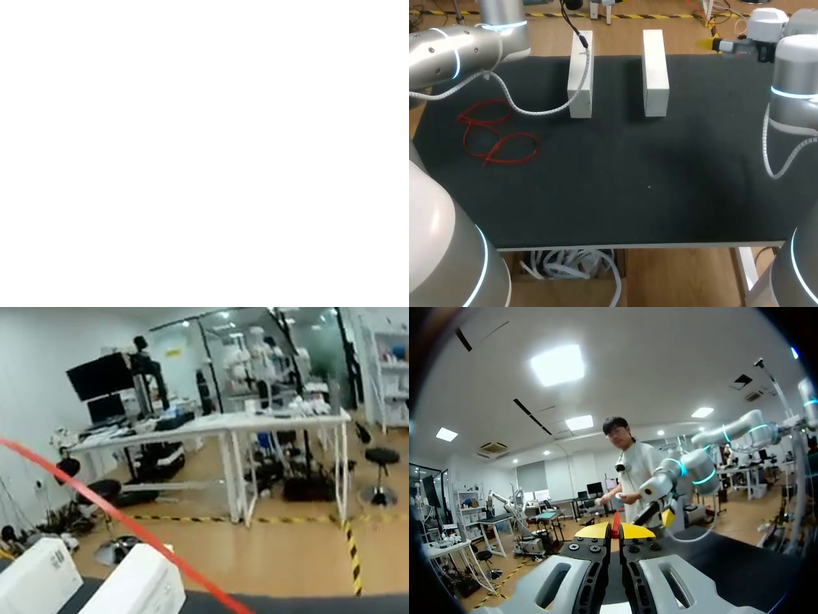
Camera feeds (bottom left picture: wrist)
The spot at pixel (156, 353) is at a depth of 5.6 m.
The spot at pixel (344, 541) sits 1.6 m from the camera.
Between the spot at pixel (192, 525) and the spot at pixel (143, 384), the one lying at greater depth is the spot at pixel (143, 384).
